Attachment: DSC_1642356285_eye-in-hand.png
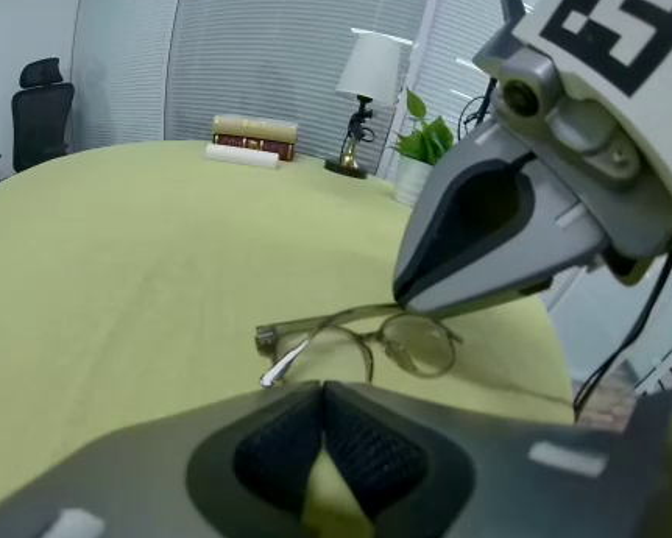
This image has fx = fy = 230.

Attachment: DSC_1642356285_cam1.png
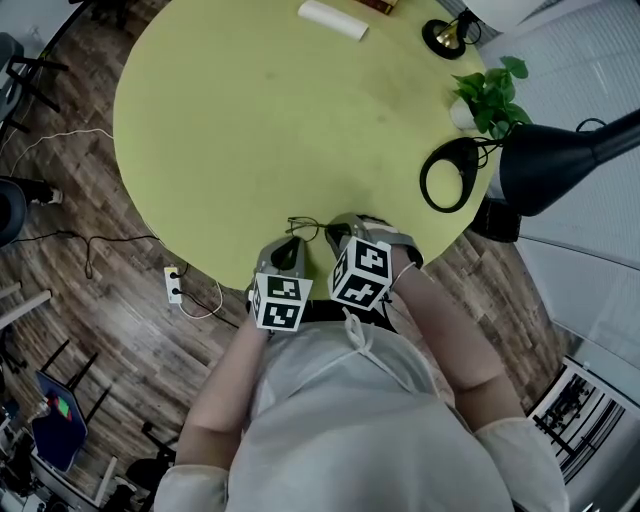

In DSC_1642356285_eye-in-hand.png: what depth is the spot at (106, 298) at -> About 11.7 centimetres
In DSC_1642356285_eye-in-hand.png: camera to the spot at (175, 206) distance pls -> About 24.1 centimetres
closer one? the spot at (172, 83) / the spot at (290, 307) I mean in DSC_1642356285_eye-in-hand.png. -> The spot at (290, 307)
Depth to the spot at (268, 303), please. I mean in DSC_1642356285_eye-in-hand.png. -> About 16.2 centimetres
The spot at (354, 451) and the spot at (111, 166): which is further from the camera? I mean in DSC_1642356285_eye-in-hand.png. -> The spot at (111, 166)
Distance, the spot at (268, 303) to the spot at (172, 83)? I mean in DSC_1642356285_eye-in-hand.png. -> About 131.7 centimetres
